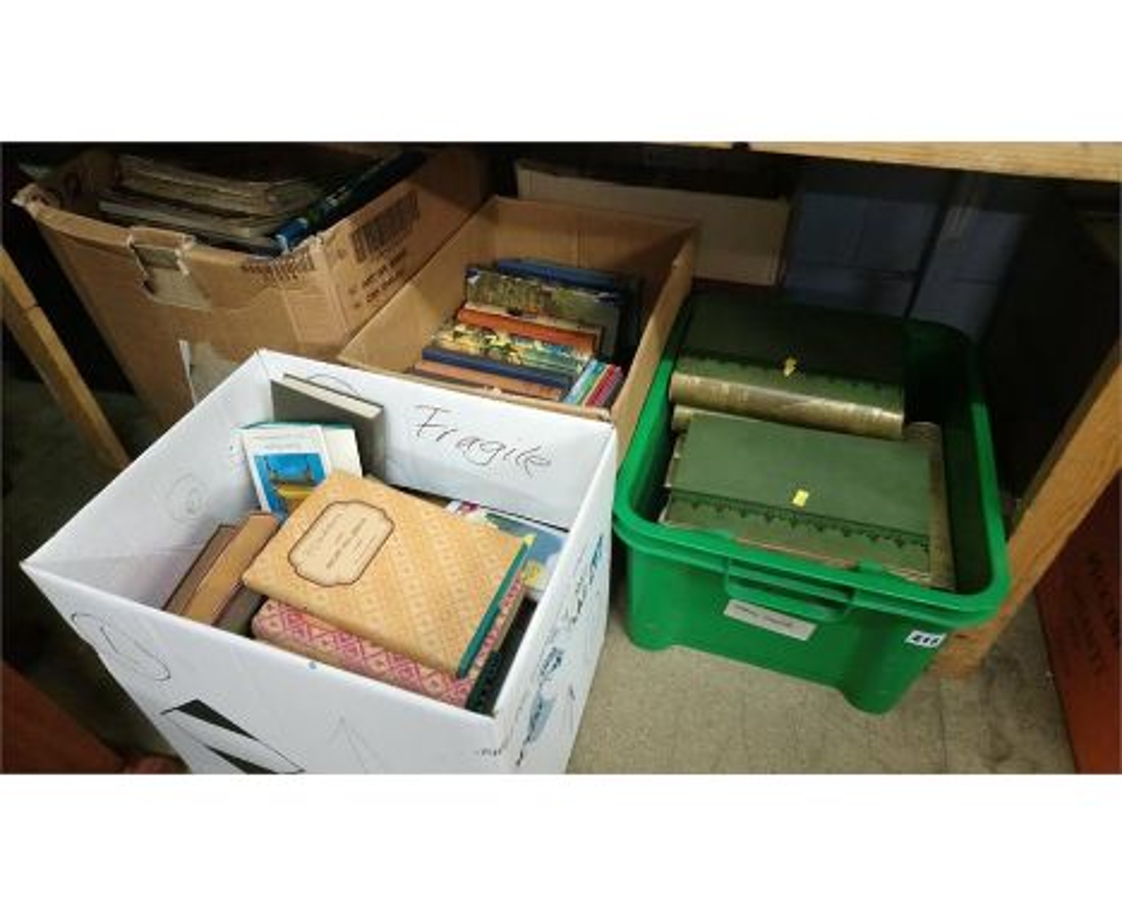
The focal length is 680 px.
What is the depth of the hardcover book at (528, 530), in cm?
80.9
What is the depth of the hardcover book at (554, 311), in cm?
111.2
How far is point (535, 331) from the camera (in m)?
1.084
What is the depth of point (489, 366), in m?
1.010
